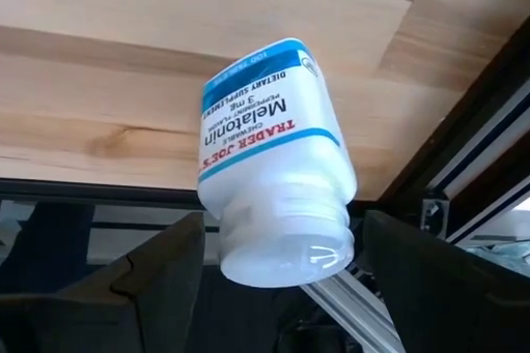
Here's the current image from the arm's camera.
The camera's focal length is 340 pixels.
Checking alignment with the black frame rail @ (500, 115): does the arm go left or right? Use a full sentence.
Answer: With the gripper as reference, the black frame rail @ (500, 115) sits to the right.
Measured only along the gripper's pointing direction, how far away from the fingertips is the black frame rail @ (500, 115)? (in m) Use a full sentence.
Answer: Counting only the direction the gripper points, the black frame rail @ (500, 115) is ahead of the jaw tips by 0.050 metres.
